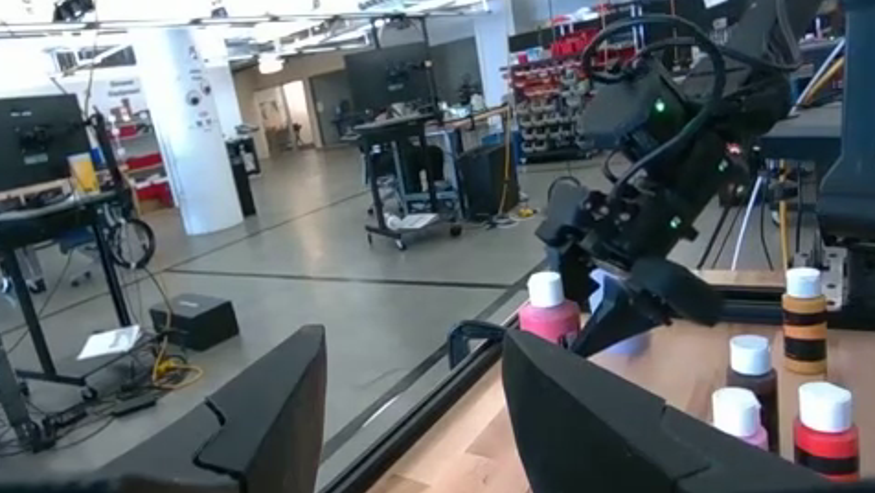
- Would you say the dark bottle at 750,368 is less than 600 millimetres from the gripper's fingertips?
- Yes
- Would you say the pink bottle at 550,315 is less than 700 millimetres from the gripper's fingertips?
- Yes
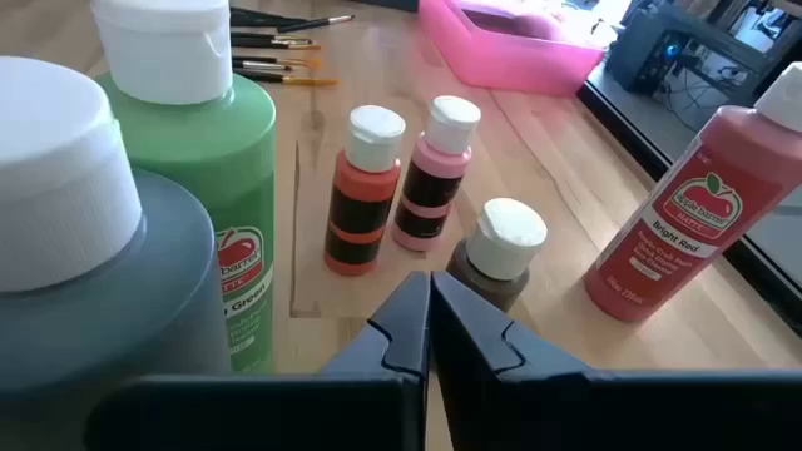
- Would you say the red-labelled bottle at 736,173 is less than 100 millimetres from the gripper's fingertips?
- No
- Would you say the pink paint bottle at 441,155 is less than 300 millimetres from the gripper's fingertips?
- Yes
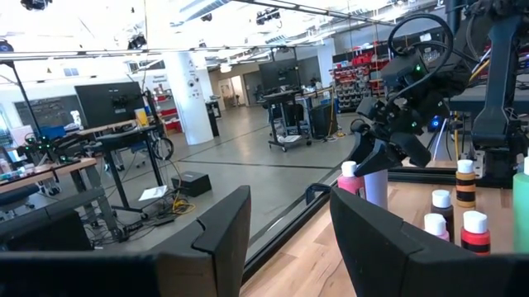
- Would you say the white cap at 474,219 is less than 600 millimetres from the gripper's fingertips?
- Yes
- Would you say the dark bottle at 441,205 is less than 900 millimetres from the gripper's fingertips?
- Yes
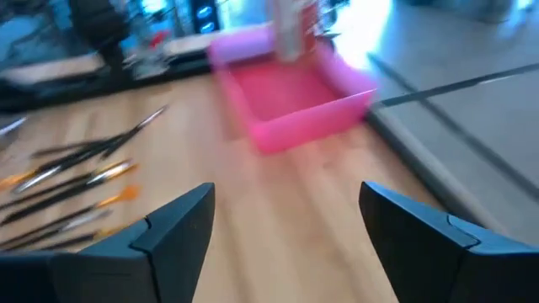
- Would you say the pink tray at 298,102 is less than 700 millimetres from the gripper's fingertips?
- Yes
